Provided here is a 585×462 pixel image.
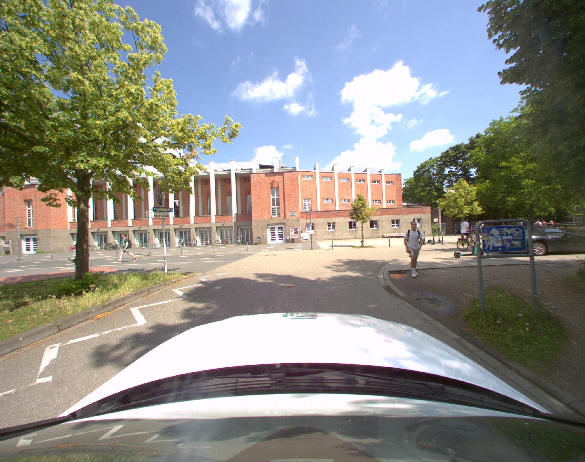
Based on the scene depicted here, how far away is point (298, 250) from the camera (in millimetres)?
18800

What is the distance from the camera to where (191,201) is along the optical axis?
3010 centimetres

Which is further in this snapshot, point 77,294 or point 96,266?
point 96,266

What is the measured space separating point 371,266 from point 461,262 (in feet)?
11.1

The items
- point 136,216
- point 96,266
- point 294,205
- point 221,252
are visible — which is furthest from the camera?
point 136,216

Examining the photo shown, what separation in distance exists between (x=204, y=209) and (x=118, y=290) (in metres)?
29.4

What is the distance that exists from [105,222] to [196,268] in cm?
3091

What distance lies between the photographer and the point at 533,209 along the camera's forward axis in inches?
1218

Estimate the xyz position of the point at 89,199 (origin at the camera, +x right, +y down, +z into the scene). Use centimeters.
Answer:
(-534, -78, 566)

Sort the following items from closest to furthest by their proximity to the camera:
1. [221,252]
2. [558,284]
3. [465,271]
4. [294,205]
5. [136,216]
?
1. [558,284]
2. [465,271]
3. [221,252]
4. [294,205]
5. [136,216]

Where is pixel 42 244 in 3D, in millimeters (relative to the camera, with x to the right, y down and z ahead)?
(-33111, 1946, 28522)

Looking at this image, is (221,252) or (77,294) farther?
(221,252)

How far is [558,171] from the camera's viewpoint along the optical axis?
16.0 feet

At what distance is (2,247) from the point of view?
104 ft

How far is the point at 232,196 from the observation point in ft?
98.2

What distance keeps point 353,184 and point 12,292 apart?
3503 cm

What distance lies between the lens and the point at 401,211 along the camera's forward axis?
30.1 m

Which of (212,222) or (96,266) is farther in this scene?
(212,222)

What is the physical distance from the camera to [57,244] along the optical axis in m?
29.3

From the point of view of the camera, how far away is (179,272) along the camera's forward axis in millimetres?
7438

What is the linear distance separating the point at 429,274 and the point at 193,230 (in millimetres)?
29640

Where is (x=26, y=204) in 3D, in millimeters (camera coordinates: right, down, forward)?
(-35738, -3342, 28991)

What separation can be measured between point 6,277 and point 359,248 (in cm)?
1975
